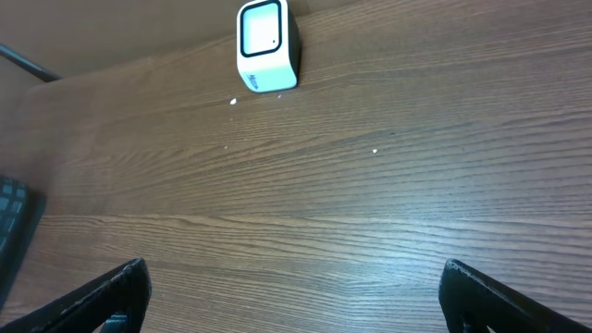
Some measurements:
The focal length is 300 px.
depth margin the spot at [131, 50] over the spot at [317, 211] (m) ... 0.322
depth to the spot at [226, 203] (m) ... 0.456
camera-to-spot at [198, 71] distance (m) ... 0.603
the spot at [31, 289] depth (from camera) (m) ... 0.546
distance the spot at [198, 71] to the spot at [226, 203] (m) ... 0.300
